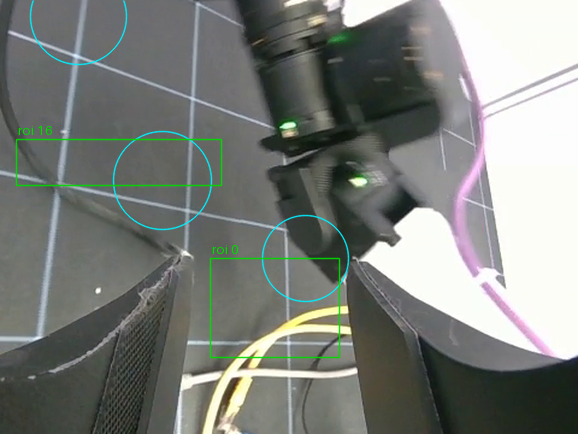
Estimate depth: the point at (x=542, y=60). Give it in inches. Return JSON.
{"value_in": 30.2}
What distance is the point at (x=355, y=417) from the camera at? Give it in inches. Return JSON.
{"value_in": 18.3}
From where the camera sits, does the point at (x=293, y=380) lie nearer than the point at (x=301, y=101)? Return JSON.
{"value": false}
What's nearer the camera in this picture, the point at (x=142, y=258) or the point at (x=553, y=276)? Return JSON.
{"value": "point at (x=142, y=258)"}
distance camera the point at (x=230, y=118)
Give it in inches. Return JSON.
{"value_in": 18.0}
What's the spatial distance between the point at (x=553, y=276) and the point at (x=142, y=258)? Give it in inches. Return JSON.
{"value_in": 26.1}
